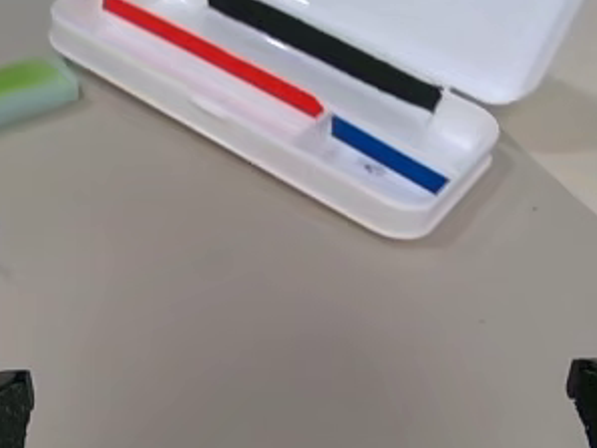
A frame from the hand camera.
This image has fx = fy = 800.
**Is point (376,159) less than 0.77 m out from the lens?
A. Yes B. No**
A. Yes

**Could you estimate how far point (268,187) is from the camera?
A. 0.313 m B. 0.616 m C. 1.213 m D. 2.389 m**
A. 0.313 m

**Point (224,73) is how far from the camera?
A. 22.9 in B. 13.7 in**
B. 13.7 in

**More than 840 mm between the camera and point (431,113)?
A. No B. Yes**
A. No

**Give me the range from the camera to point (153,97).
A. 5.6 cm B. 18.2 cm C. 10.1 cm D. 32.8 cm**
D. 32.8 cm

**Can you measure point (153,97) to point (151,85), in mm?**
5 mm.

